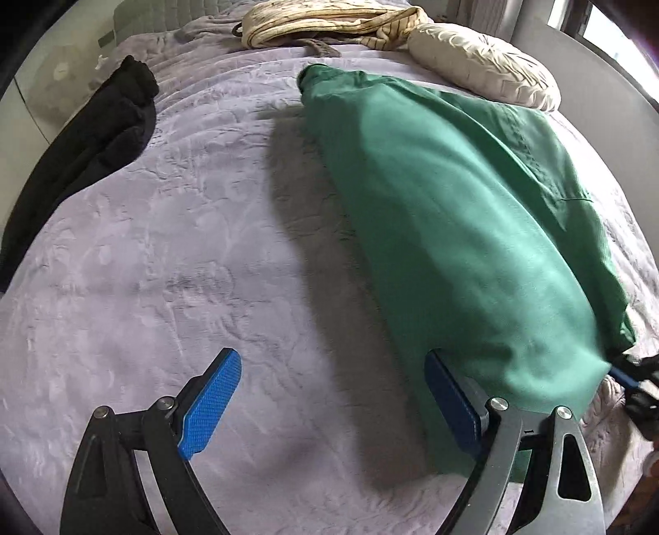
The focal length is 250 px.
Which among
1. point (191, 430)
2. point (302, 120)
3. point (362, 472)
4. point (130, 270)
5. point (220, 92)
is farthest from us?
point (220, 92)

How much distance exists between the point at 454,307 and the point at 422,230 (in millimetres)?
43

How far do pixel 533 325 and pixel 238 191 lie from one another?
220mm

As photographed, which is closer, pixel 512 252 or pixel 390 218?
pixel 512 252

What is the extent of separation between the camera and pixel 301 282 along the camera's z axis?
16.8cm

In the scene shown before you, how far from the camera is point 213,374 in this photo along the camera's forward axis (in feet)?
0.29

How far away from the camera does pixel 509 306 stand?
9.8 centimetres

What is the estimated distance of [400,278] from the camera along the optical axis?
0.442 feet

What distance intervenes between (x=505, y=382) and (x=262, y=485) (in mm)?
151

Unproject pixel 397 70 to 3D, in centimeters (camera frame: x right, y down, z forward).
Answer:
(12.0, -37.4, 32.8)

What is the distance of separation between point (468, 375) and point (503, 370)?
1.8 centimetres

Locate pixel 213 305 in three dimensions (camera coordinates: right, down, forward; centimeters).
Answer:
(-8.2, 1.9, 16.0)

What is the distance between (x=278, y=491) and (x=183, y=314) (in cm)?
13.7

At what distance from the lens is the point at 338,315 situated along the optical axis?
16.0cm

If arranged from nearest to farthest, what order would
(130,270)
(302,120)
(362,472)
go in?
(362,472) → (130,270) → (302,120)

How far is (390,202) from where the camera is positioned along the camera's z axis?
0.14 meters

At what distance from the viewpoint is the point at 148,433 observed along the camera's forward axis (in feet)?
0.16

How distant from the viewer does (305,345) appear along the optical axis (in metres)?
0.15

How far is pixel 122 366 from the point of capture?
0.14 m

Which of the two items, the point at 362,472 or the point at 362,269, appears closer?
the point at 362,472

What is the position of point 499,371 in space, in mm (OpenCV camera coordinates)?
(78, 43, 92)

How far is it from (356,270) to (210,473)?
17.6 centimetres

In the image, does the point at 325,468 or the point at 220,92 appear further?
the point at 220,92
